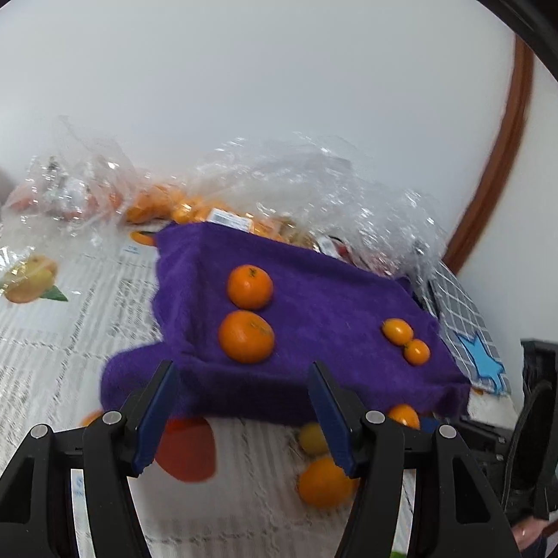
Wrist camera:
How broad is the orange at (246, 338) (inches)? Reply in plain English. -> The orange at (246, 338) is approximately 1.7 in in width.
Which is the far one, the purple cloth or the orange at (246, 338)? Reply in plain English. -> Of the purple cloth and the orange at (246, 338), the more distant from the viewpoint is the purple cloth.
